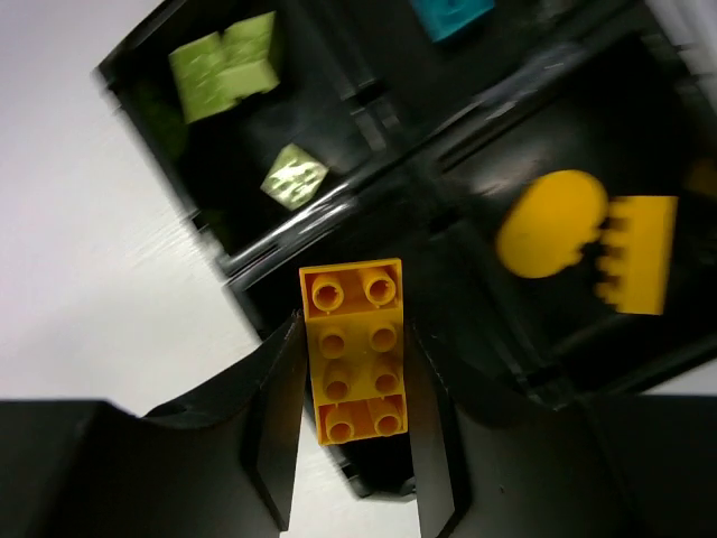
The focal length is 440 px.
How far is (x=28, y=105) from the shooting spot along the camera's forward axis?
35.0cm

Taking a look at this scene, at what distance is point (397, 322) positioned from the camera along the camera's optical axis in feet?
0.464

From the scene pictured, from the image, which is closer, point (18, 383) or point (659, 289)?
point (659, 289)

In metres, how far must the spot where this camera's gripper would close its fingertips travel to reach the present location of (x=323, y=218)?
0.088

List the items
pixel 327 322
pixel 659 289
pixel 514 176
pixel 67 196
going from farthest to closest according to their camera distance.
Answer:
1. pixel 67 196
2. pixel 514 176
3. pixel 659 289
4. pixel 327 322

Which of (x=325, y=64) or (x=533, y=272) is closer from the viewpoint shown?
(x=325, y=64)

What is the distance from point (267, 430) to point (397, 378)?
0.067m

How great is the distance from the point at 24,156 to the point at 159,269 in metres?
0.152

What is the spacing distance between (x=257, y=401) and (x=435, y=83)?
248 mm

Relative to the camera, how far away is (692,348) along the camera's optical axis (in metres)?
0.226

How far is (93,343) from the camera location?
1.205 feet

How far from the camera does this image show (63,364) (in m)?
0.378

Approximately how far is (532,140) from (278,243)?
16.6 cm

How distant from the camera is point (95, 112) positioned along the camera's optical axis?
337mm

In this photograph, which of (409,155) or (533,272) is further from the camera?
(533,272)

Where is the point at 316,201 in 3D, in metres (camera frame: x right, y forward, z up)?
(-0.019, 0.223, 0.033)

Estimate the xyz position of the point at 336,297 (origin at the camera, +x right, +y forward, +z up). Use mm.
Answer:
(-6, 138, -9)

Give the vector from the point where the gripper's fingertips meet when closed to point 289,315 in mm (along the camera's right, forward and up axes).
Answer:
(-37, 100, -6)

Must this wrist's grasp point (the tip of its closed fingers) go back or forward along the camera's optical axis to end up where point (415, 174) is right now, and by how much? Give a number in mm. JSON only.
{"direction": "forward", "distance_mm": 61}

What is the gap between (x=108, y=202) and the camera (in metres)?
0.345

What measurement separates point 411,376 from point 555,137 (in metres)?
0.208

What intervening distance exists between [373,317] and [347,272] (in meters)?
0.016

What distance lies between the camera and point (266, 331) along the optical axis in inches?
9.42

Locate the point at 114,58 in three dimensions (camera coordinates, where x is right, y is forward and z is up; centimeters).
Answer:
(-13.6, 24.9, 11.9)

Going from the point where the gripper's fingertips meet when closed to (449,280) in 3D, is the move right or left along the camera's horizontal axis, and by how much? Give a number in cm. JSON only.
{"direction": "right", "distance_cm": 4.7}

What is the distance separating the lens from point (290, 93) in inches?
11.67

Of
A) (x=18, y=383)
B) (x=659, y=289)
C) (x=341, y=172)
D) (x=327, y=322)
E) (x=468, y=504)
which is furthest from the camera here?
(x=18, y=383)
